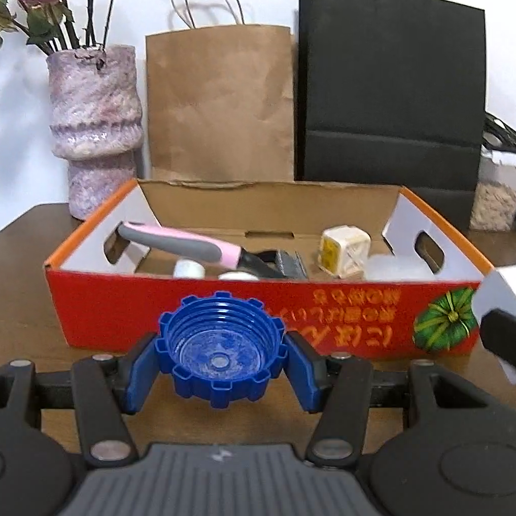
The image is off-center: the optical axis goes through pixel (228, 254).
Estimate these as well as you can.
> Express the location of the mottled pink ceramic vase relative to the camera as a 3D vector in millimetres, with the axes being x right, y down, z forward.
(-157, -164, 435)
